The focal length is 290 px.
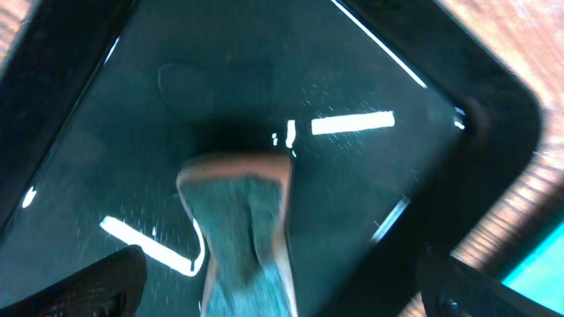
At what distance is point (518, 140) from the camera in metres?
0.12

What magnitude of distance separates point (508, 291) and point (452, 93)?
0.11m

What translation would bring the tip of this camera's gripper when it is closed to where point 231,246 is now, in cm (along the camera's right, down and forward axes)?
(-2.2, 0.5, 3.0)

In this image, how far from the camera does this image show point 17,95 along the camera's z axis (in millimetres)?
102

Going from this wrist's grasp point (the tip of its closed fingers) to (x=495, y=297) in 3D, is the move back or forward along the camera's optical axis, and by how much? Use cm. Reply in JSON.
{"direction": "back", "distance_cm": 3.3}

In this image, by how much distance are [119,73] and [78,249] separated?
0.09m

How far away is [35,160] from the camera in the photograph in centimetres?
13.0

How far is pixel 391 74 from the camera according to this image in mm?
143

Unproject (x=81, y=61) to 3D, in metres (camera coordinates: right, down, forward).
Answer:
(-0.085, -0.042, 0.120)

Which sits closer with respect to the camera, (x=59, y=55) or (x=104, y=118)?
(x=59, y=55)

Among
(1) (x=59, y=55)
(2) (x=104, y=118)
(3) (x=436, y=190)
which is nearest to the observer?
(1) (x=59, y=55)

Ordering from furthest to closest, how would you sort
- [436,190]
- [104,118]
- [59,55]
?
[436,190] → [104,118] → [59,55]

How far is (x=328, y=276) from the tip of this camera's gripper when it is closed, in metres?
0.09

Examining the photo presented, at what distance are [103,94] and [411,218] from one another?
0.552 ft

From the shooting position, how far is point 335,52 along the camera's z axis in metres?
0.14

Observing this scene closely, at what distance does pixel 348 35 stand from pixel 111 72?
0.11 meters

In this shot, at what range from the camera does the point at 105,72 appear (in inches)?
5.01

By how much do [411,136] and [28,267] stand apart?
21.1 centimetres

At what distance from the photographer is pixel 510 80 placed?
0.11 meters

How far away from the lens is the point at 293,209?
156mm

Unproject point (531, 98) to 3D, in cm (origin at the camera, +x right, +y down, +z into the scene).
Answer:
(9.8, -2.4, 11.2)

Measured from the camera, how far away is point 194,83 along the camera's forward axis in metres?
0.13

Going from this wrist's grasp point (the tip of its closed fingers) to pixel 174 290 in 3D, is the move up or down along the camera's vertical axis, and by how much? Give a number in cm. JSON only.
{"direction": "down", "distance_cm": 4.0}

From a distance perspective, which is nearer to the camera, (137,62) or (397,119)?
(137,62)

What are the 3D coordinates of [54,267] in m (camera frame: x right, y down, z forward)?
(-0.120, 0.057, 0.148)

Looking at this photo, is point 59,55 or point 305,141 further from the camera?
point 305,141

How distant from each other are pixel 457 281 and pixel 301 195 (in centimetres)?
8.8
